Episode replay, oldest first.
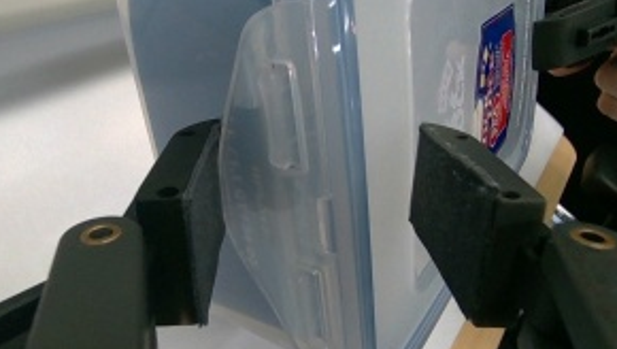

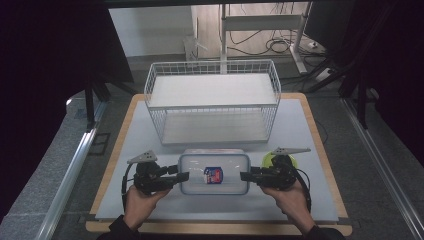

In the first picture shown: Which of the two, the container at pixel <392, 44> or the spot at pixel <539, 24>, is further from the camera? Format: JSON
{"answer": "spot at pixel <539, 24>"}
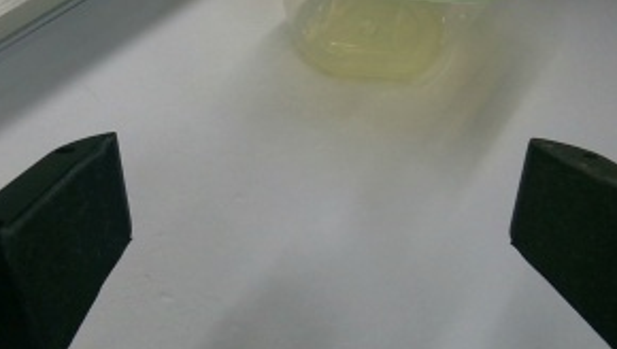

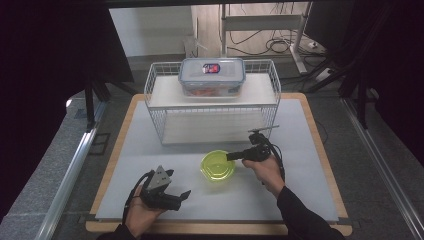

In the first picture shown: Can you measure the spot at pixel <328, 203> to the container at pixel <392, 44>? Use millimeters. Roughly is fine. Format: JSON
{"answer_mm": 55}
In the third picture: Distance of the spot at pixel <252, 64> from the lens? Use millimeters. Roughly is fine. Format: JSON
{"answer_mm": 202}
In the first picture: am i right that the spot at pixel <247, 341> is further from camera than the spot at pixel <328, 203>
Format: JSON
{"answer": true}
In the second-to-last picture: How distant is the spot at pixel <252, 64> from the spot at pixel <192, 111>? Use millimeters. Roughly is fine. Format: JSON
{"answer_mm": 35}
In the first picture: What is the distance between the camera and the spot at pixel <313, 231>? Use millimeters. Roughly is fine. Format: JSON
{"answer_mm": 112}
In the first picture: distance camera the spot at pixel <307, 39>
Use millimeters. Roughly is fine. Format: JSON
{"answer_mm": 95}
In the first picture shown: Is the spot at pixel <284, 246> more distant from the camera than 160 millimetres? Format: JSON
{"answer": false}
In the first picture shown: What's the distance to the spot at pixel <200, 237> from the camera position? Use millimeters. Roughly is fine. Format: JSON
{"answer_mm": 86}
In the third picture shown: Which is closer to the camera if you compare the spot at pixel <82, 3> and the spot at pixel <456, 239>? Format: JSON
{"answer": "spot at pixel <456, 239>"}
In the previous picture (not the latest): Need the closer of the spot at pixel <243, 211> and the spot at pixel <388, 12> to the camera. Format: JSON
{"answer": "spot at pixel <243, 211>"}
